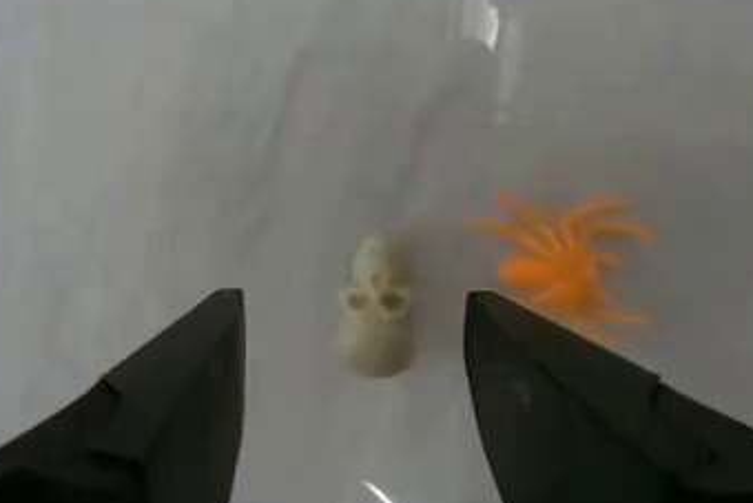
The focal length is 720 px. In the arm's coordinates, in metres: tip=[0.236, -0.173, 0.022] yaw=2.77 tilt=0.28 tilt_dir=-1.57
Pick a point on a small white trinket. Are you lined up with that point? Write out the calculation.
Small white trinket: at (377, 300)
Spot straight below the gripper: (360, 288)
Gap right in the image ≈ 0.003 m
Gap up in the image ≈ -0.002 m
Image right, in the arm's axes = (cos(yaw), sin(yaw)) = (cos(2.77), sin(2.77)) = (-0.932, 0.363)
Image up, in the arm's axes = (-sin(yaw), cos(yaw)) = (-0.363, -0.932)
Move = gap right * image right + gap up * image up = 0.003 * (-0.932, 0.363) + (-0.002) * (-0.363, -0.932) = (-0.002, 0.003) m
Target = tip + move = (0.236, -0.173) + (-0.002, 0.003) = (0.234, -0.170) m
Length of the move = sqrt((-0.002)^2 + 0.003^2) = 0.004 m
Lined up (within 0.02 m)? 0.004 < 0.02, so yes
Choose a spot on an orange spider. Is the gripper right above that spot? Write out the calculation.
Orange spider: at (554, 267)
Spot straight below the gripper: (360, 288)
Gap right in the image ≈ 0.035 m
Gap up in the image ≈ 0.004 m
Image right, in the arm's axes = (cos(yaw), sin(yaw)) = (cos(2.77), sin(2.77)) = (-0.932, 0.363)
Image up, in the arm's axes = (-sin(yaw), cos(yaw)) = (-0.363, -0.932)
Move = gap right * image right + gap up * image up = 0.035 * (-0.932, 0.363) + 0.004 * (-0.363, -0.932) = (-0.034, 0.009) m
Target = tip + move = (0.236, -0.173) + (-0.034, 0.009) = (0.202, -0.164) m
Length of the move = sqrt((-0.034)^2 + 0.009^2) = 0.035 m
Lined up (within 0.02 m)? 0.035 >= 0.02, so no
